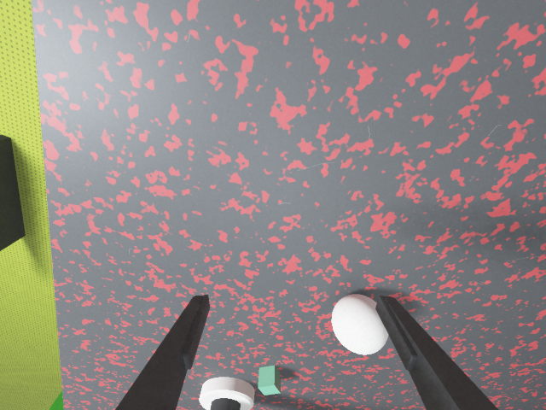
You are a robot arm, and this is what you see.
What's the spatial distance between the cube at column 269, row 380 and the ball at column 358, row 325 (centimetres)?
~20.0 centimetres
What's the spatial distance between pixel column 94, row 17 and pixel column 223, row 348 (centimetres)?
~37.5 centimetres
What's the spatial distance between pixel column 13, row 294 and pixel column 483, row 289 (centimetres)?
~251.8 centimetres
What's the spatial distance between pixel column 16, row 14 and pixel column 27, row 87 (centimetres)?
~24.9 centimetres
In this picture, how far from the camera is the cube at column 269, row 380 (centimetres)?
~32.7 centimetres
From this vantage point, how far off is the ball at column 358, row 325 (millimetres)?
~216 millimetres
